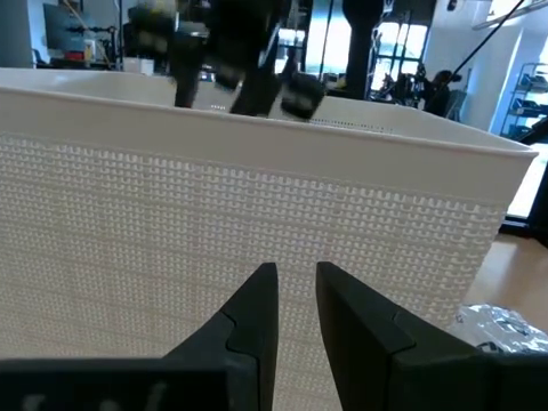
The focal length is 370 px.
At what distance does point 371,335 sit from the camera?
0.216 feet

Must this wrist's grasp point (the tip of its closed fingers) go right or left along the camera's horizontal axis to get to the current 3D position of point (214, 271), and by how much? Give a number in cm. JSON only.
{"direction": "left", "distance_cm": 4.0}

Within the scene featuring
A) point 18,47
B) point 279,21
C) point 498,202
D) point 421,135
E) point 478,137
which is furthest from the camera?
point 18,47

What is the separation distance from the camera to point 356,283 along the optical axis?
3.49 inches

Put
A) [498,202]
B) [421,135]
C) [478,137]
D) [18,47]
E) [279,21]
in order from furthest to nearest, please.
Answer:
[18,47], [421,135], [279,21], [478,137], [498,202]

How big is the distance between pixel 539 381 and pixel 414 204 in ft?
0.494

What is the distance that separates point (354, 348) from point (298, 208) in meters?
0.116

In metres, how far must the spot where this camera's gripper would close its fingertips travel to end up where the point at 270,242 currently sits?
0.089

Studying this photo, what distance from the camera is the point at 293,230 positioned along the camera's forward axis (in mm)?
194

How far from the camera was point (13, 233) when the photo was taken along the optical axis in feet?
0.718

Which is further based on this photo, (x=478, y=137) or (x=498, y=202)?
(x=478, y=137)

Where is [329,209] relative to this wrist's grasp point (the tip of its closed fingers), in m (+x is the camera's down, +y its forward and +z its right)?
(-0.018, 0.077, 0.022)

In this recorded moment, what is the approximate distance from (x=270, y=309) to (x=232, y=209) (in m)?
0.117

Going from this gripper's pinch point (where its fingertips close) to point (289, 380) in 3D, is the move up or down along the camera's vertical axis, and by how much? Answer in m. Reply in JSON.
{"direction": "down", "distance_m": 0.094}

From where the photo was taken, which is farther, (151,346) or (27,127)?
(151,346)

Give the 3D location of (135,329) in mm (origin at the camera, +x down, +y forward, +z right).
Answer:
(82, 239, -92)

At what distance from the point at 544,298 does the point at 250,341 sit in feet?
1.962

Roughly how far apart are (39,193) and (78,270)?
0.172 feet

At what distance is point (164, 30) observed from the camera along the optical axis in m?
0.307

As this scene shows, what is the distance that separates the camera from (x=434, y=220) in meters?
0.182

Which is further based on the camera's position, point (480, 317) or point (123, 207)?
point (480, 317)

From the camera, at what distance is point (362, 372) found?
0.072 m

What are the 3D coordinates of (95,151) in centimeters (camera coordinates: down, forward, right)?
(-2.8, 18.8, -9.3)

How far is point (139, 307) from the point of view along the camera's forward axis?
0.756 ft

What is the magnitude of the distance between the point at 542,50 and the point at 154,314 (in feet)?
18.199

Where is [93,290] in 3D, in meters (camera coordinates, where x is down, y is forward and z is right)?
(0.054, 0.230, -0.115)

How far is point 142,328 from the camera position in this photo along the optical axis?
0.237m
